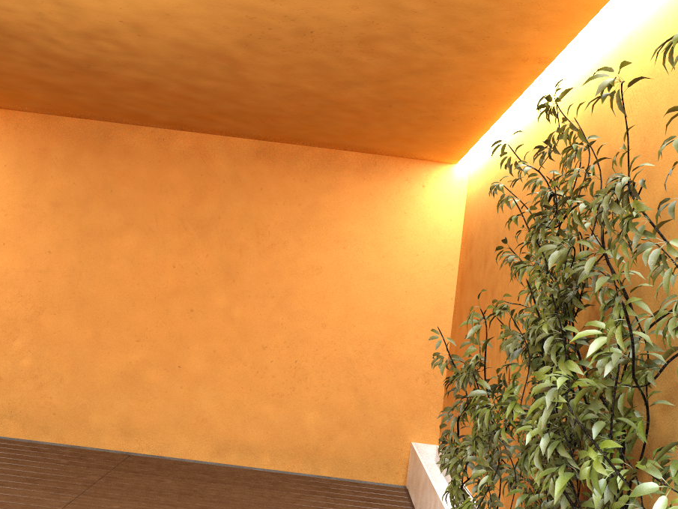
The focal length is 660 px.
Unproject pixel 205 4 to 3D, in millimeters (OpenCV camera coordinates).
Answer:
(-657, -1232, 3284)

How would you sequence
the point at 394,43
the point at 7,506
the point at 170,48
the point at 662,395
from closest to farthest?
1. the point at 662,395
2. the point at 394,43
3. the point at 170,48
4. the point at 7,506

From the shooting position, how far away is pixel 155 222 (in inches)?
243

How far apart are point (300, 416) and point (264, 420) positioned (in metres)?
0.32

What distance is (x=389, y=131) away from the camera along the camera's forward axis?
5.32 m

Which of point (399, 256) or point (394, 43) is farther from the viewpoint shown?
point (399, 256)

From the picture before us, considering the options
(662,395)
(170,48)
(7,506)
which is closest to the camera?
(662,395)

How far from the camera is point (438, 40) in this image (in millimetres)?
3376

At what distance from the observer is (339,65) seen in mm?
3931

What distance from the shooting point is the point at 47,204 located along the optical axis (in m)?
6.19

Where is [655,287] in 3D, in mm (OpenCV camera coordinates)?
(1099, 115, 2310)

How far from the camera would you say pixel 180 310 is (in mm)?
6133

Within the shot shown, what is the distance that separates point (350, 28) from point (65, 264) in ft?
13.2

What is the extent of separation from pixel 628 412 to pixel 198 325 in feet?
15.3

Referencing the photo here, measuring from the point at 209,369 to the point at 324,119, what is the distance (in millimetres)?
2538

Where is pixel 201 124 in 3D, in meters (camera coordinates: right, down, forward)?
(-1.21, -1.15, 5.85)

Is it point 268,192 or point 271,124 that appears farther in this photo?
point 268,192

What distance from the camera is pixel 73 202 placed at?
6188mm

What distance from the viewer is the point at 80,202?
244 inches

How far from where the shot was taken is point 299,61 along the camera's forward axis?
395 centimetres

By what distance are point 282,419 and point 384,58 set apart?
141 inches

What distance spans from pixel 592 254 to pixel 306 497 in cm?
339

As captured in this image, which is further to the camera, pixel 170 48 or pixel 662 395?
pixel 170 48
